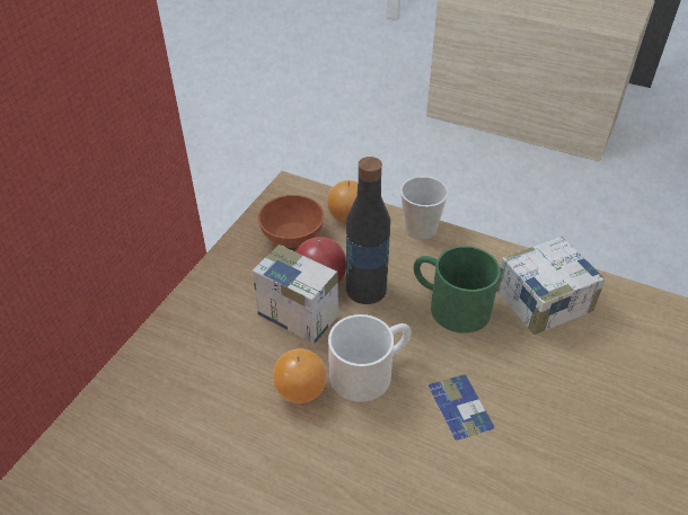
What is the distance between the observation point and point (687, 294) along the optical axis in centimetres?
217.9

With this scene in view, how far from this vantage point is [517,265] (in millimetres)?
969

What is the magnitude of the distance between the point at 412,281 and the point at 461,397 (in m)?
0.21

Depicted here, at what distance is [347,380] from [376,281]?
0.17m

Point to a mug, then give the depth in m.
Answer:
(363, 348), 0.939 m

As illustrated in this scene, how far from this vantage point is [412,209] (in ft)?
3.46

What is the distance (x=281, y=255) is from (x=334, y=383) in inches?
7.45

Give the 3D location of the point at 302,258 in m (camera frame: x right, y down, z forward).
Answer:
(-0.056, 0.002, 0.944)

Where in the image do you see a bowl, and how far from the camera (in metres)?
(291, 220), 1.128 metres

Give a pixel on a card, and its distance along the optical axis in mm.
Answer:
(460, 407), 884 mm

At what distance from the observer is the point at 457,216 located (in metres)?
2.44

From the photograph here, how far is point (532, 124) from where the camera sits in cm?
268.3

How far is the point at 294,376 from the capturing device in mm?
848

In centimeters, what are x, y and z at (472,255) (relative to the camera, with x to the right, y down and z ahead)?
(17.9, -0.3, 97.7)

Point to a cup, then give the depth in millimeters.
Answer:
[422, 216], 1061 millimeters

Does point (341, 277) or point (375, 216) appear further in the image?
point (341, 277)

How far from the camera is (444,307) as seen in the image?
0.95m

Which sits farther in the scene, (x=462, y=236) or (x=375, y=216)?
(x=462, y=236)

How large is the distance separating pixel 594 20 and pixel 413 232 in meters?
1.70

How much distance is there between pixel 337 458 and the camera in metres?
0.83

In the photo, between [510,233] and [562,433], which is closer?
[562,433]
